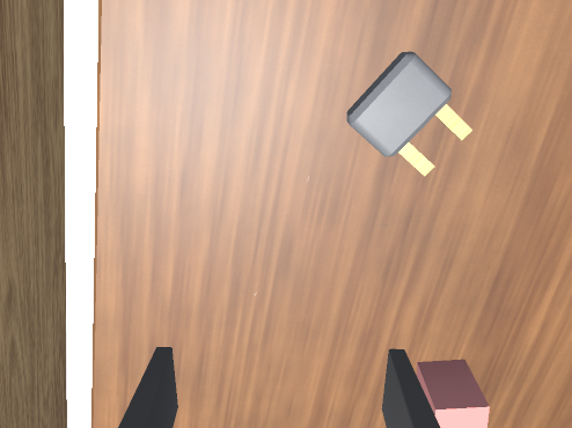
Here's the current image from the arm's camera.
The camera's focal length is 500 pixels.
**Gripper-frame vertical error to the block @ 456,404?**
down 4 inches

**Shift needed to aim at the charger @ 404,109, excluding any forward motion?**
right 2 inches / up 2 inches

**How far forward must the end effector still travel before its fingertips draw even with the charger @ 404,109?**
4 inches

